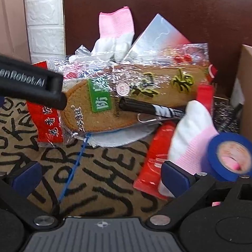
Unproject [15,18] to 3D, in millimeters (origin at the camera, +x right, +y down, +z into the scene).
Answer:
(-253, -254, 360)

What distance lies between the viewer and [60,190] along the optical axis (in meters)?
0.184

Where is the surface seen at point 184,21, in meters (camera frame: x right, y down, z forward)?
(0.104, -0.176, 0.294)

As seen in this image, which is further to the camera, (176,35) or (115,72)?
(176,35)

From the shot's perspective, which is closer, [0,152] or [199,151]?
[199,151]

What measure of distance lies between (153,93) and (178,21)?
0.158 metres

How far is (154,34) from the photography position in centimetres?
25.7

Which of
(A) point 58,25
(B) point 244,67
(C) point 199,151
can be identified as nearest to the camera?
(C) point 199,151

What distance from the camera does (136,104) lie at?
0.226 m

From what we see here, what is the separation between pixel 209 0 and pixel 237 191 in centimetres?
31.1

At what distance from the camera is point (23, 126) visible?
0.260 m

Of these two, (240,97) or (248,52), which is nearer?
(248,52)

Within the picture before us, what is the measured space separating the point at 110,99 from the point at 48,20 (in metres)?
0.310

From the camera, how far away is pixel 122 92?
0.229 metres

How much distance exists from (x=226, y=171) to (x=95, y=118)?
153 millimetres

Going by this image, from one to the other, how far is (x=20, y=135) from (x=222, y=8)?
37.4 cm

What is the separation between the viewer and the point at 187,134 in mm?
193

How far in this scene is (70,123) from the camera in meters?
0.227

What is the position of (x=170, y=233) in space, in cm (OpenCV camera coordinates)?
(1.4, 3.3, 5.4)

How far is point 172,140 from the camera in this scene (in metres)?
0.205

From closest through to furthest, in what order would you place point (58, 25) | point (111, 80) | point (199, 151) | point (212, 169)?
1. point (212, 169)
2. point (199, 151)
3. point (111, 80)
4. point (58, 25)

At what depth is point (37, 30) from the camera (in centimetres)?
40.7

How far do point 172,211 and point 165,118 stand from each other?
0.619 feet
